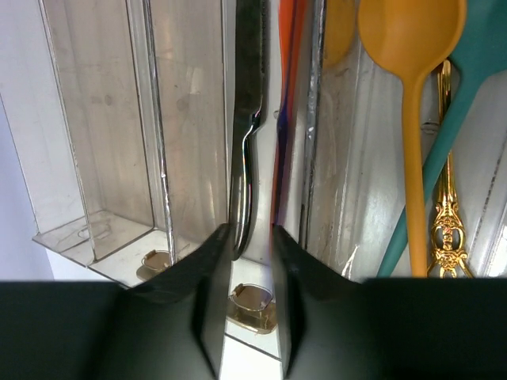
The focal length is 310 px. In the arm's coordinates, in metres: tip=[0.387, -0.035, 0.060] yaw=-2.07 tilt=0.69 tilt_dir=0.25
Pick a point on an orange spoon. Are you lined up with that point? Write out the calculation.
Orange spoon: pixel (409, 36)
Where the gripper would land if lowered vertically: (296, 193)
Gap right in the picture ≈ 0.052 m
Gap up in the picture ≈ 0.086 m
Picture right, in the arm's axes = (cos(yaw), sin(yaw)) = (cos(-2.07), sin(-2.07)) = (-0.479, -0.878)
Picture up, in the arm's axes = (-sin(yaw), cos(yaw)) = (0.878, -0.479)
Move = gap right × picture right + gap up × picture up = 0.052 × (-0.479, -0.878) + 0.086 × (0.878, -0.479) = (0.051, -0.087) m
New position = tip + move = (0.387, -0.035) + (0.051, -0.087) = (0.438, -0.122) m
Distance to move = √(0.051² + (-0.087)²) = 0.101 m
Lined up (within 0.02 m)? 0.101 ≥ 0.02, so no
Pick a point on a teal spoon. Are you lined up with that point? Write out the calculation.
Teal spoon: pixel (479, 55)
Where the gripper would land if lowered vertically: (296, 193)
Gap right in the picture ≈ 0.078 m
Gap up in the picture ≈ 0.077 m
Picture right, in the arm's axes = (cos(yaw), sin(yaw)) = (cos(-2.07), sin(-2.07)) = (-0.479, -0.878)
Picture up, in the arm's axes = (-sin(yaw), cos(yaw)) = (0.878, -0.479)
Move = gap right × picture right + gap up × picture up = 0.078 × (-0.479, -0.878) + 0.077 × (0.878, -0.479) = (0.030, -0.105) m
New position = tip + move = (0.387, -0.035) + (0.030, -0.105) = (0.417, -0.140) m
Distance to move = √(0.030² + (-0.105)²) = 0.109 m
Lined up (within 0.02 m)? 0.109 ≥ 0.02, so no
